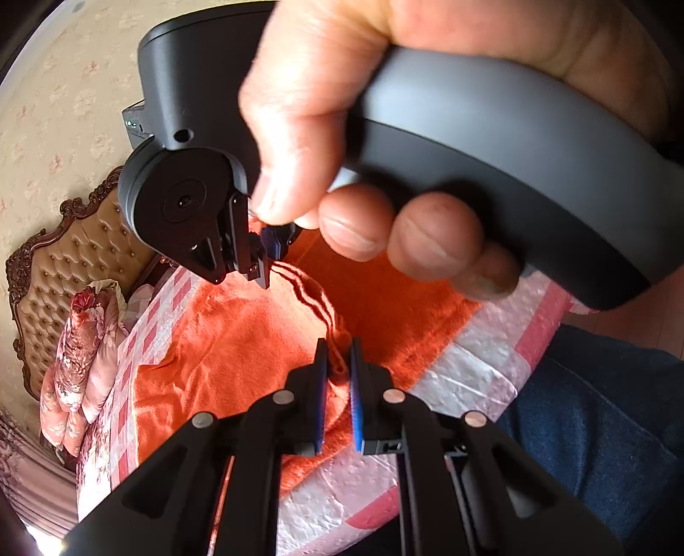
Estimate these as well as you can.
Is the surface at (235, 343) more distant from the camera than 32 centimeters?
No.

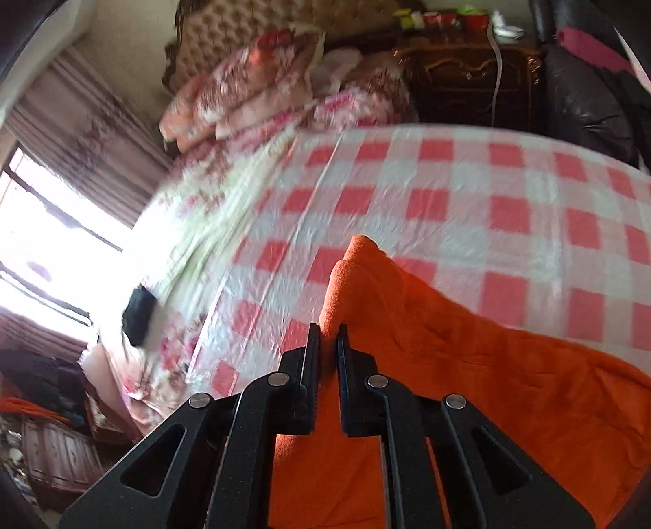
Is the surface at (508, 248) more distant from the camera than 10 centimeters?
Yes.

